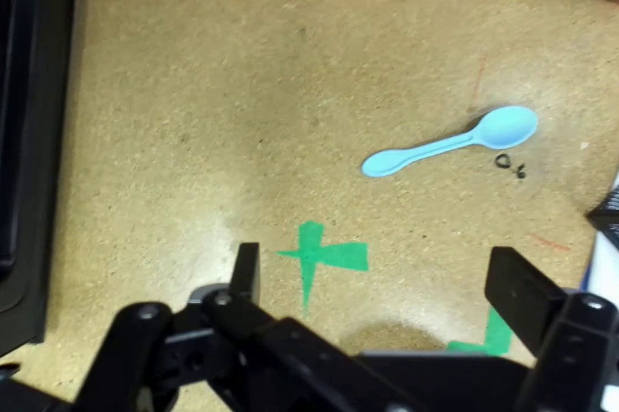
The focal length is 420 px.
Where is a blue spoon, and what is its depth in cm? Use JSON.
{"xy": [507, 126], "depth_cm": 33.6}
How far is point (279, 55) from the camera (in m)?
0.333
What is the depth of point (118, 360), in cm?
9.0
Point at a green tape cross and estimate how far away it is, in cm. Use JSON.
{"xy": [344, 255], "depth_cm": 33.8}
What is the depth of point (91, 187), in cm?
32.5
